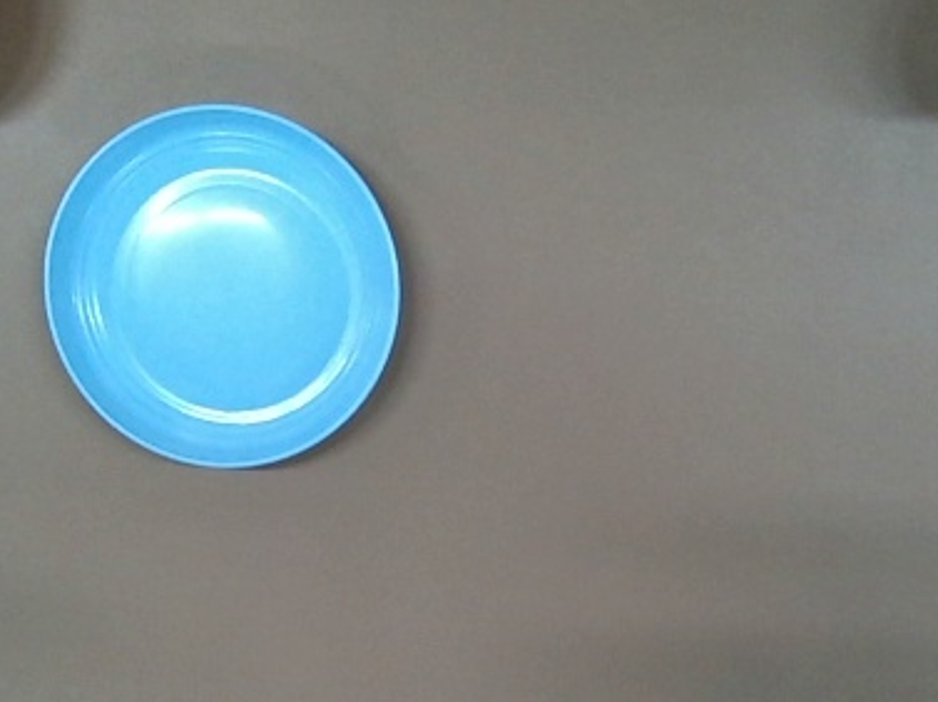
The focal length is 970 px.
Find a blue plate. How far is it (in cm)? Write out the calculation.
Pixel: (222, 280)
Opposite edges: (222, 105), (222, 466)
Apparent span = 466 - 105 = 361 px
Physical span ≈ 20.0 cm
Depth = focal length * physical span / apparent span = 970 * 20.0 / 361 = 53.7 cm
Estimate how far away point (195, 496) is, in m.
0.578
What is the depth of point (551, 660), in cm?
59.1
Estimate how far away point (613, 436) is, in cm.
56.4
